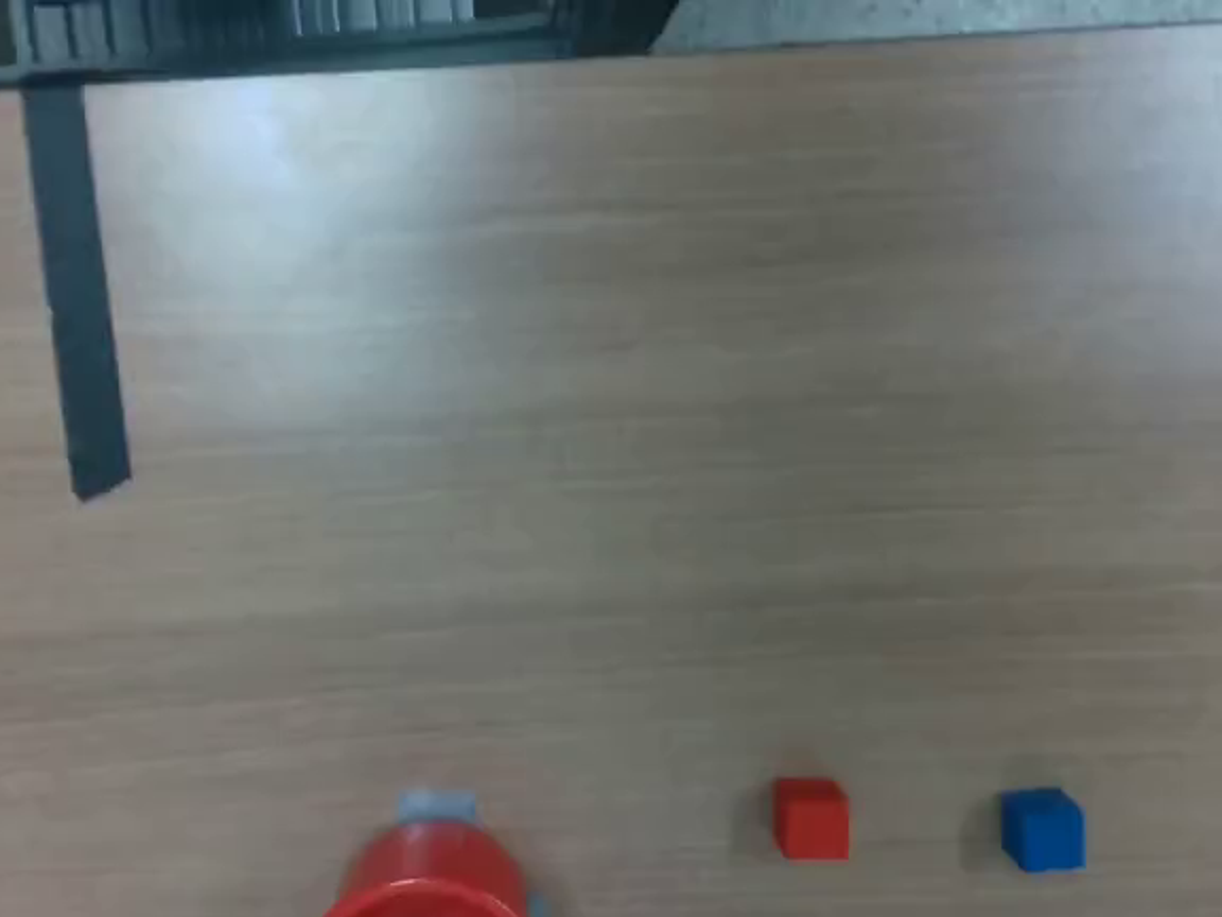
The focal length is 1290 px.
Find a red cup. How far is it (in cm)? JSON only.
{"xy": [442, 875], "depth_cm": 48.0}
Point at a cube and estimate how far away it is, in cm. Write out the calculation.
Position in the image: (1040, 818)
Edge pixels: (1040, 788), (1046, 870)
Size in pixels = √((1046 - 1040)² + (870 - 788)²) = 82 px
Actual size ≈ 3.4 cm
Depth = focal length · actual size / size in pixels = 1290 · 3.4 / 82 = 53.5 cm
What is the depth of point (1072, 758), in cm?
55.2
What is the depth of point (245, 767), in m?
0.538
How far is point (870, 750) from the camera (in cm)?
54.8
